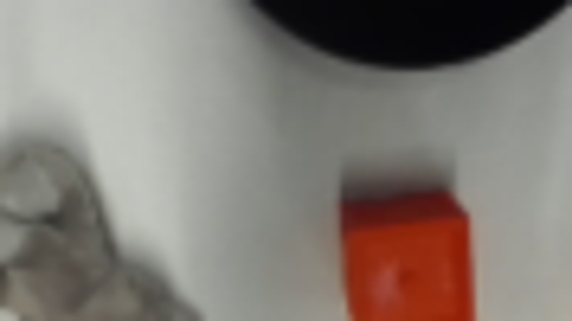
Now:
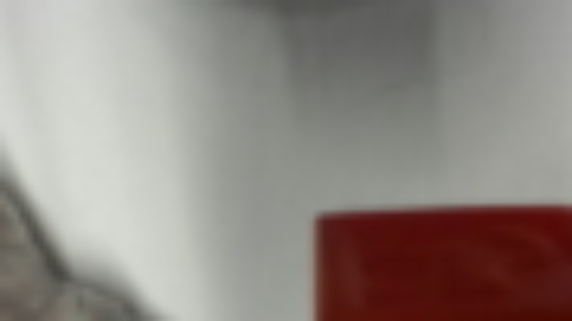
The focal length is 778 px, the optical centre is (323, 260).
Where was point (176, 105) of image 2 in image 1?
[236, 135]
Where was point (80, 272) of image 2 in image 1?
[127, 256]
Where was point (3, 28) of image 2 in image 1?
[107, 48]
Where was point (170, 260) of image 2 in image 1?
[204, 258]
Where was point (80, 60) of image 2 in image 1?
[165, 85]
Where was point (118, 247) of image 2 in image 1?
[164, 240]
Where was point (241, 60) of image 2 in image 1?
[295, 108]
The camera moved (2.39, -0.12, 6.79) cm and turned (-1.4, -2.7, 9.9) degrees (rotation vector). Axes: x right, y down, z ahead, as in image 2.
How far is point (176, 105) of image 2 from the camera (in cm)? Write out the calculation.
In image 1: (236, 135)
Lens distortion: small
With the camera's turn undone = (236, 135) rotated by (1.4, 2.7, -9.9) degrees = (251, 130)
Disparity in x = 251 − 176 = 75 px
Pixels from centre = 251 − 323 = -72 px
Depth = (focal length × move right − pixels from centre × move ahead) / disparity = (778 × 2.39 − (-72) × 6.79) / 75 = (1859.42 − (-488.88)) / 75 = 2348.3 / 75 = 31.3 cm
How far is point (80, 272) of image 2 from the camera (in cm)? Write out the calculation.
In image 1: (127, 256)
Lens distortion: small
With the camera's turn undone = (127, 256) rotated by (1.4, 2.7, -9.9) degrees = (166, 267)
Disparity in x = 166 − 80 = 86 px
Pixels from centre = 166 − 323 = -157 px
Depth = (focal length × move right − pixels from centre × move ahead) / disparity = (778 × 2.39 − (-157) × 6.79) / 86 = (1859.42 − (-1066.03)) / 86 = 2925.45 / 86 = 34.0 cm
